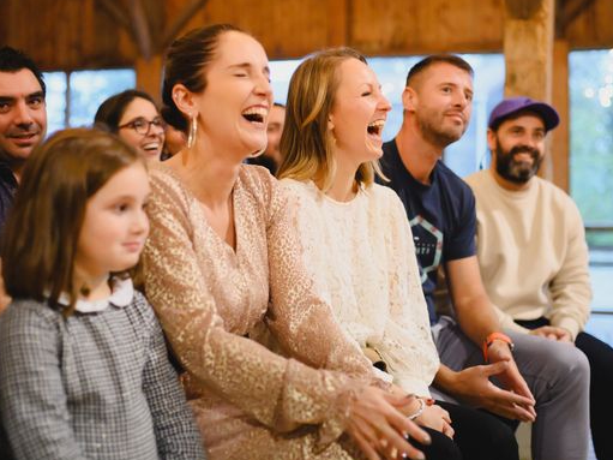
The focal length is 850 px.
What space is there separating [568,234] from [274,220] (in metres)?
1.67

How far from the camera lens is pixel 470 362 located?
2886mm

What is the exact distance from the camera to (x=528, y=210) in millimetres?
3310

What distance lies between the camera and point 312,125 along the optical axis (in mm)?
2376

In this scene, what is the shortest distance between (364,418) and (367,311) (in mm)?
652

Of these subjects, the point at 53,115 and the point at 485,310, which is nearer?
the point at 485,310

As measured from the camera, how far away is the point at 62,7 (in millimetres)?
8978

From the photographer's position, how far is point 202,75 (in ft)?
6.34

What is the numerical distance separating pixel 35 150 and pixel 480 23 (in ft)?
22.3

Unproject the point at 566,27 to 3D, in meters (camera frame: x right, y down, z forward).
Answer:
(2.32, -1.81, 7.60)

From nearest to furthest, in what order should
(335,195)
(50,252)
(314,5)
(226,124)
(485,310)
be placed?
1. (50,252)
2. (226,124)
3. (335,195)
4. (485,310)
5. (314,5)

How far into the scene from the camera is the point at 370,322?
2.29 metres

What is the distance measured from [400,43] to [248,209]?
20.8 feet

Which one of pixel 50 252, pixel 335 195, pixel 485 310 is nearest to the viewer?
pixel 50 252

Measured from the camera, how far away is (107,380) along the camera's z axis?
1499mm

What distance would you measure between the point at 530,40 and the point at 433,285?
227 cm

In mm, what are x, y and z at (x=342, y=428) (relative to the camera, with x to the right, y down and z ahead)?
(70, 385, 1662)

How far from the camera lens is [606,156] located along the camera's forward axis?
9.10 m

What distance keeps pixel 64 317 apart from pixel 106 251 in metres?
0.13

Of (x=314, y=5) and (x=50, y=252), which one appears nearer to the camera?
(x=50, y=252)

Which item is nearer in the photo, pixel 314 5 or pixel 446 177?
pixel 446 177

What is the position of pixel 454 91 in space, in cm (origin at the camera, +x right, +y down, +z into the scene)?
(52, -49, 301)

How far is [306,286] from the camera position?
1.98 m
